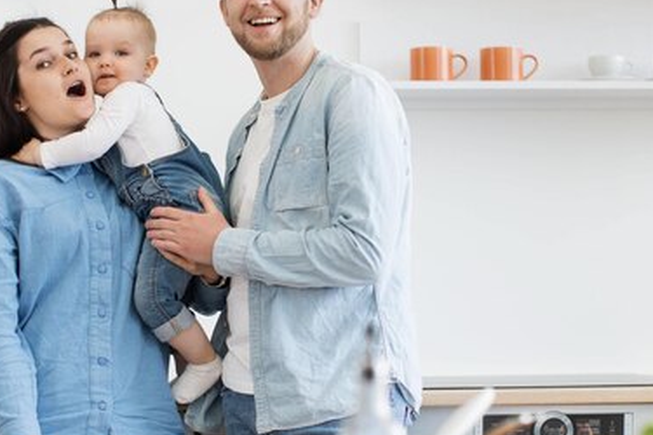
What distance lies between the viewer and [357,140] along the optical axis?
234 cm

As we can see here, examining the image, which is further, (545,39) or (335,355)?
(545,39)

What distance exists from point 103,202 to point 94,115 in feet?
0.57

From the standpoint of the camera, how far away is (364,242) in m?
2.30

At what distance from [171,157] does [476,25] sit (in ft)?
4.38

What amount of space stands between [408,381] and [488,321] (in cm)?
127

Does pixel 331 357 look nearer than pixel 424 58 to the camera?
Yes

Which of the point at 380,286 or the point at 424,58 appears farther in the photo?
the point at 424,58

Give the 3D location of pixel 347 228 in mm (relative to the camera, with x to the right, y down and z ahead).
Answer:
(36, 20, 2301)

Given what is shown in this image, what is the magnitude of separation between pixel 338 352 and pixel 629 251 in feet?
5.18

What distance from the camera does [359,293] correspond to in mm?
2422

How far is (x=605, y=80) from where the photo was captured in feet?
11.6

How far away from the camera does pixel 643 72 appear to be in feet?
12.2

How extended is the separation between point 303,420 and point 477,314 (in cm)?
140

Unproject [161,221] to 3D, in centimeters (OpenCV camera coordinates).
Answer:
(-32, 1, 250)

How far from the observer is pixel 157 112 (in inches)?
106

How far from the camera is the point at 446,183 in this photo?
3.69 meters

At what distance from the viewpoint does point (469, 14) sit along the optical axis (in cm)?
370

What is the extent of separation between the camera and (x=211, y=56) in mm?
3628

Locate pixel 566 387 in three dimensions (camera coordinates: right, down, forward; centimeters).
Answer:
(57, 40, 313)

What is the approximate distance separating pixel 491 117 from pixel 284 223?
4.59 feet
